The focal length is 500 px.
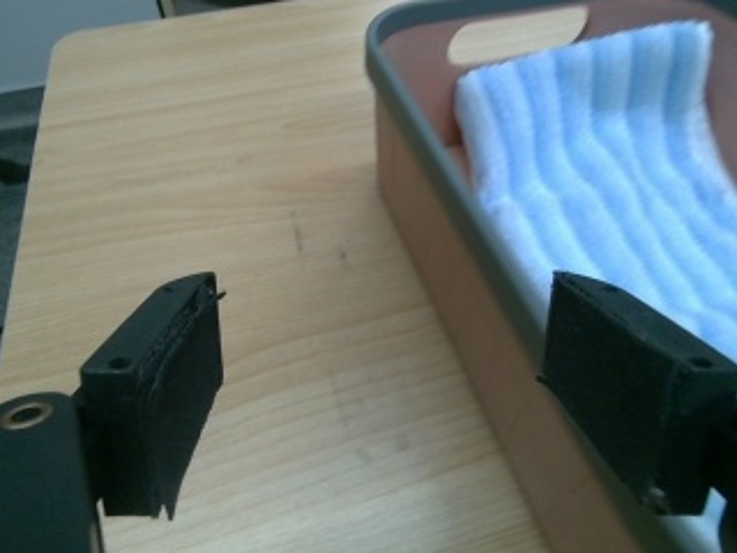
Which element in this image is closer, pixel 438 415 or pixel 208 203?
pixel 438 415

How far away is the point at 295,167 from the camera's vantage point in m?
0.306

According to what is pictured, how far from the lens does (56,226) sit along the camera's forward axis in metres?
0.271

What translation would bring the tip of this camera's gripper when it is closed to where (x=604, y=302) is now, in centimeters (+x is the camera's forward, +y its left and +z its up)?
(-2.6, -3.9, 0.3)

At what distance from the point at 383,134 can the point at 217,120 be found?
14.3cm

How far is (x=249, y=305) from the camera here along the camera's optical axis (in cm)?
24.3

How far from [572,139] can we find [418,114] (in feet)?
0.425

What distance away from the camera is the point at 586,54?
272mm

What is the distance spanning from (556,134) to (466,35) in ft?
0.255

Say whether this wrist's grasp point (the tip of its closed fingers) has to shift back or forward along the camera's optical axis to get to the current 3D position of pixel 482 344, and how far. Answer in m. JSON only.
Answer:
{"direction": "forward", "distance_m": 0.082}

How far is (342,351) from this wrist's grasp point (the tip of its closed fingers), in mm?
119

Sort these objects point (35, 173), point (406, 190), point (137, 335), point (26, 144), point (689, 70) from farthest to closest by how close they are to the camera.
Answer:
point (26, 144) > point (35, 173) > point (689, 70) > point (406, 190) > point (137, 335)

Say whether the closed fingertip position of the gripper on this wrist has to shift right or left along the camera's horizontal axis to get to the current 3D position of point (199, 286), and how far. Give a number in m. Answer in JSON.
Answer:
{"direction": "left", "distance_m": 0.032}

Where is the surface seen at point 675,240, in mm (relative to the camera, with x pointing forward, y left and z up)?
(257, -151, 18)

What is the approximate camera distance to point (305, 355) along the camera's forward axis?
0.227 m

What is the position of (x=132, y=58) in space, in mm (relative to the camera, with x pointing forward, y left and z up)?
(381, 187, 172)

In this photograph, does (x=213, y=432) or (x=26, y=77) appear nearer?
(x=213, y=432)

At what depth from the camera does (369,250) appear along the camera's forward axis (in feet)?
0.875

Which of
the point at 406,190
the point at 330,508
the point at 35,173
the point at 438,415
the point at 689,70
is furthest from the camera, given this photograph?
the point at 35,173

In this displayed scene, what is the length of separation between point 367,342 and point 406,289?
3.7cm

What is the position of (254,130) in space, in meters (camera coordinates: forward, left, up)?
(0.327, 0.076, 0.097)

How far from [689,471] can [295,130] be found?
0.298 metres

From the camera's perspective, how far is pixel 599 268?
0.805 ft

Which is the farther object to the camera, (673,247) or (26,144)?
(26,144)

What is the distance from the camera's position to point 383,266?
26.0 centimetres

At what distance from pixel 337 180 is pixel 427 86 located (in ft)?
0.239

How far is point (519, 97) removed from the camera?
272 mm
